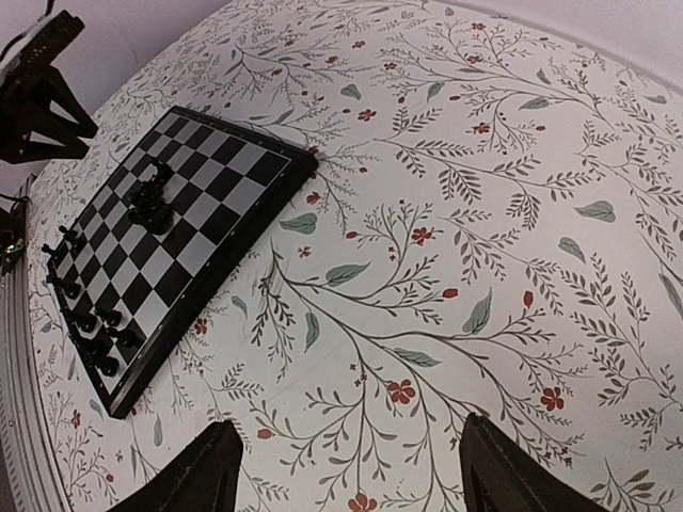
1. Estimate the depth separation of the board at pixel 229,192 relative to the bare cover at pixel 347,474. Use centimeters. Digits only.
11.7
2. what depth is point 215,38 at
Use centimeters. Digits only.
56.1
3. How far away from the viewer does point 272,492 sit? Use centimeters. Digits only.
19.4
4. I need to know which of point 171,285 and point 378,434 is farther from the camera.
point 171,285
5. how far away is point 417,108 from the camera in this shot
Use centimeters. Digits only.
30.8
6. What's the range from the camera to point 491,404? Use centimeters. Digits only.
18.3
